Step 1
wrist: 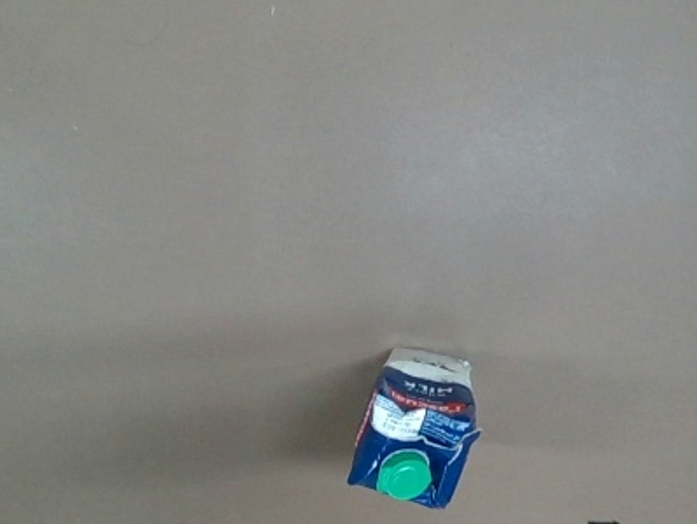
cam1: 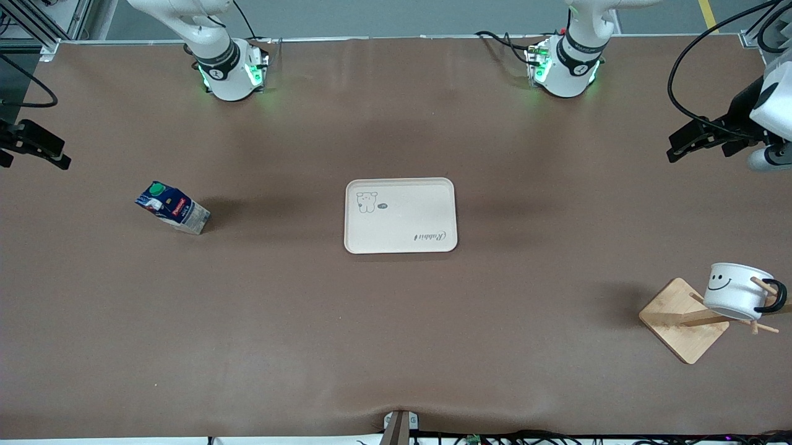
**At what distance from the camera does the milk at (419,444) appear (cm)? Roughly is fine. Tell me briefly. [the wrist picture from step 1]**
42 centimeters from the camera.

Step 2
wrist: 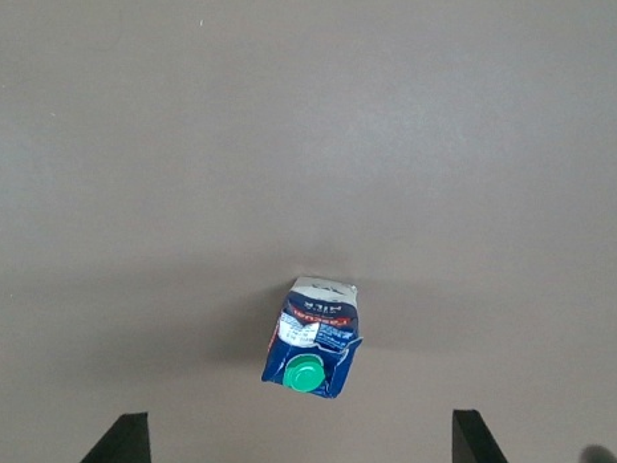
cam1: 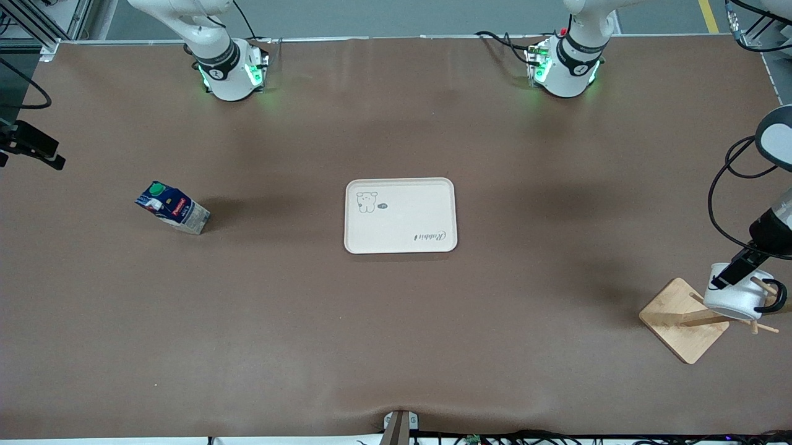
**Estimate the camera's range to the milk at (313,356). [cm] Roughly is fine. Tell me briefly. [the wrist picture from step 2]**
Depth: 43 centimeters.

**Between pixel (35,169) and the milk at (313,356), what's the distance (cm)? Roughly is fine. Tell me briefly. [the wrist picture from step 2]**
The distance is about 42 centimeters.

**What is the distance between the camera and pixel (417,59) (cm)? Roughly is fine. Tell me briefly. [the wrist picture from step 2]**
Depth: 59 centimeters.

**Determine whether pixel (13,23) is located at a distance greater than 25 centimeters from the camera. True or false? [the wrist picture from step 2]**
True.

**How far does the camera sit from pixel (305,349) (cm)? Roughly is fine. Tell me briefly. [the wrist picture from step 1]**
It's 63 centimeters away.

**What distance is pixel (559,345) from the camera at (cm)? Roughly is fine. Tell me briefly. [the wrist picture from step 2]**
Maybe 62 centimeters.

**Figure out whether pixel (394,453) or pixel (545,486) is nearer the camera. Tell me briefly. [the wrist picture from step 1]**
The nearer one is pixel (394,453).

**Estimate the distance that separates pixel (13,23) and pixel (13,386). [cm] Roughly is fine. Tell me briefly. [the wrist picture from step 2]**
~43 centimeters

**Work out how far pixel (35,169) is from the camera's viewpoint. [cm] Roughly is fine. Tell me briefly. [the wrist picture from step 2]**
Around 62 centimeters.

